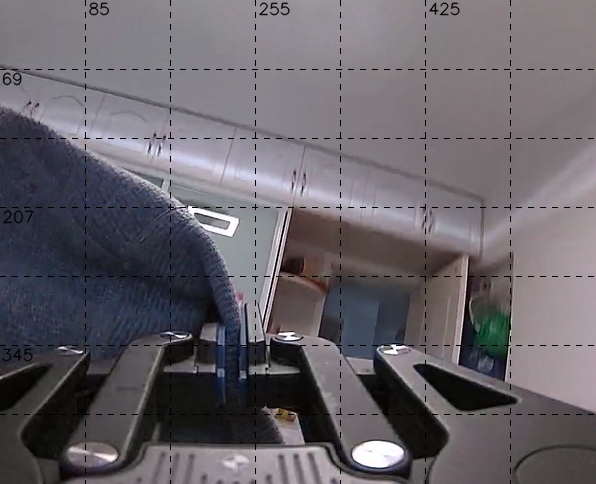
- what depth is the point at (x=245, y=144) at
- Approx. 9.1 ft
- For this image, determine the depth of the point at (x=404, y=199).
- Approx. 9.6 ft
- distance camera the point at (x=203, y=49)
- Approx. 7.6 ft
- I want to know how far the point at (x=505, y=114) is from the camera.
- Approx. 7.7 ft
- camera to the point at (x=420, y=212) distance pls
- Approx. 9.6 ft
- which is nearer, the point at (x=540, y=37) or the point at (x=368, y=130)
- The point at (x=540, y=37)
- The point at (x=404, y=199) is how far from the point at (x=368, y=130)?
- Approx. 1.6 ft
